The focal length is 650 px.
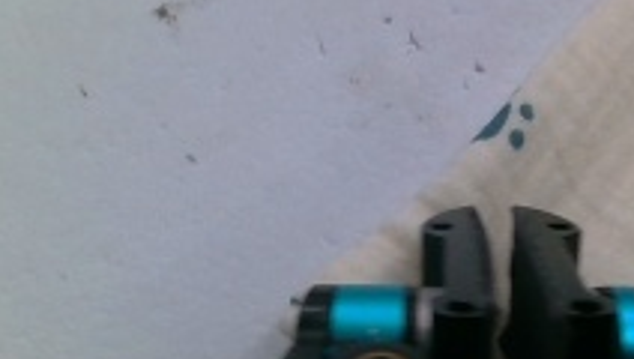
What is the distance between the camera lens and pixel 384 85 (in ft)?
0.471

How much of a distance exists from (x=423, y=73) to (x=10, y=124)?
8.8cm

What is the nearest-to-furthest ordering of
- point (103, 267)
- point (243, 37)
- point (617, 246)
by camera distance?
point (617, 246) < point (103, 267) < point (243, 37)

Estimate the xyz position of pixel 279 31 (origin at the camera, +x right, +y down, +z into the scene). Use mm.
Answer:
(-8, -34, 157)

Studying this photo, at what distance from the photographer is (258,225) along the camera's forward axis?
0.128 m

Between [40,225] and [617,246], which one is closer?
[617,246]

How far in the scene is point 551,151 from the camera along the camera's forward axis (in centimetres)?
11.0

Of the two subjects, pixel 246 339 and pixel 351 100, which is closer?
pixel 246 339

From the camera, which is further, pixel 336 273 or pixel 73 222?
pixel 73 222

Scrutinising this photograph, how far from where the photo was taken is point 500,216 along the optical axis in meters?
0.103

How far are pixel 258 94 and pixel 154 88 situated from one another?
0.023 m

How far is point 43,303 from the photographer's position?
126 millimetres

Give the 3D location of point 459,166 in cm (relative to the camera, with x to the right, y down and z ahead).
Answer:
(2.5, -0.2, 11.3)

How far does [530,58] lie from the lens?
0.142 meters

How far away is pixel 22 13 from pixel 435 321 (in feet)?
0.453

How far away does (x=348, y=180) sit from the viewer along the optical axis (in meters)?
0.131

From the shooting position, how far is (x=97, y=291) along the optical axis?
125mm

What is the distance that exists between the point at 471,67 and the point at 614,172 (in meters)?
0.046

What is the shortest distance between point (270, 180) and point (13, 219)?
50mm

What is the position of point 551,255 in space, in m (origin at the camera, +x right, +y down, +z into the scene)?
(0.031, 0.010, 0.082)

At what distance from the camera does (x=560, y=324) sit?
0.230 ft

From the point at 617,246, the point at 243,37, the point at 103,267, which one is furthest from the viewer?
the point at 243,37
